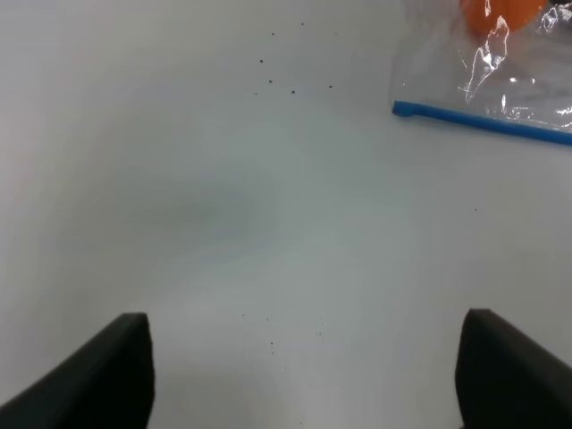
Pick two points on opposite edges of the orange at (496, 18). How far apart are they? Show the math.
Physical size ≈ 6.2 cm
Endpoints: (465, 18), (534, 18)
Apparent size = 534 − 465 = 69 px
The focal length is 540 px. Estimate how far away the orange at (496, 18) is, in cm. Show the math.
Distance = focal length × physical size / apparent size = 540 × 6.2 / 69 = 48.5 cm
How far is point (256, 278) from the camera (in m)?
0.38
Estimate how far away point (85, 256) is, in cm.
38.3
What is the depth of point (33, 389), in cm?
9.0
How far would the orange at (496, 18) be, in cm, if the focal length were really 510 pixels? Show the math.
Distance = focal length × physical size / apparent size = 510 × 6.2 / 69 = 45.8 cm
